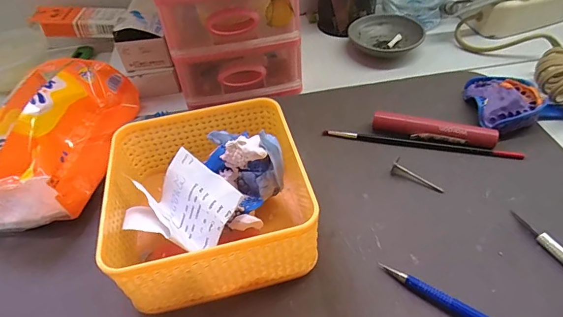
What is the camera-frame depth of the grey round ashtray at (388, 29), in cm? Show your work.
Edges: (347, 35), (426, 35)
True span across the view ≈ 9.9 cm
Span in pixels = 426 − 347 = 79 px
Focal length ≈ 360 px
Distance from the camera = focal length × true span / span in pixels = 360 × 9.9 / 79 = 45.1 cm
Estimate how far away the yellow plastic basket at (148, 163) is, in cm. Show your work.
Edges: (101, 207), (320, 207)
True span across the view ≈ 16.1 cm
Span in pixels = 320 − 101 = 219 px
Distance from the camera = focal length × true span / span in pixels = 360 × 16.1 / 219 = 26.5 cm
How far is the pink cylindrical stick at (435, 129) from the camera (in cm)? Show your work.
Edges: (372, 119), (498, 140)
True span across the view ≈ 11.7 cm
Span in pixels = √((498 − 372)² + (140 − 119)²) = 128 px
Distance from the camera = focal length × true span / span in pixels = 360 × 11.7 / 128 = 32.9 cm
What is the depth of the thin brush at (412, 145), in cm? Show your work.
Edges: (322, 133), (524, 156)
True span across the view ≈ 18.5 cm
Span in pixels = √((524 − 322)² + (156 − 133)²) = 203 px
Distance from the camera = focal length × true span / span in pixels = 360 × 18.5 / 203 = 32.8 cm
